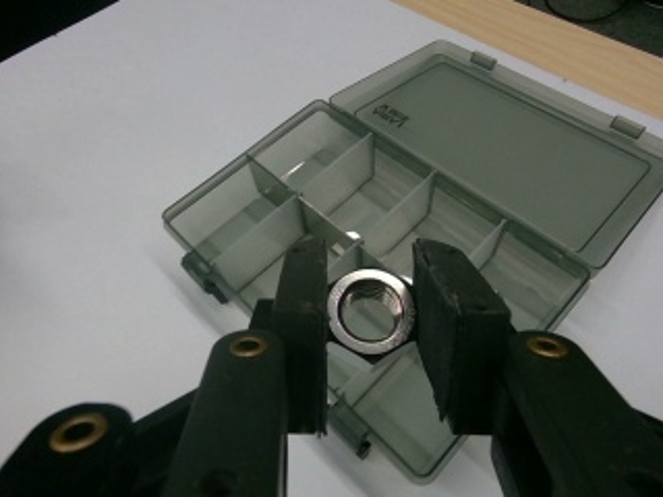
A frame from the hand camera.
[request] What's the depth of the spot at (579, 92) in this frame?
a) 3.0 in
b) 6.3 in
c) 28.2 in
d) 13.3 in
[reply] d
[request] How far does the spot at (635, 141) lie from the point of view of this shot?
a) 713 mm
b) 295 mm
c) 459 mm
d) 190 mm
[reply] b
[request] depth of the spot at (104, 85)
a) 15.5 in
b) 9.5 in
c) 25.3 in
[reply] a
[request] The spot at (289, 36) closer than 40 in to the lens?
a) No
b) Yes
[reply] b
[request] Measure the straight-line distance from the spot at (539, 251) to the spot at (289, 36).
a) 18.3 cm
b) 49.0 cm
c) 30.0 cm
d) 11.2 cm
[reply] c
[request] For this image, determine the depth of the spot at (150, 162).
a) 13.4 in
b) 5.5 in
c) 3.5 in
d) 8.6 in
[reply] a
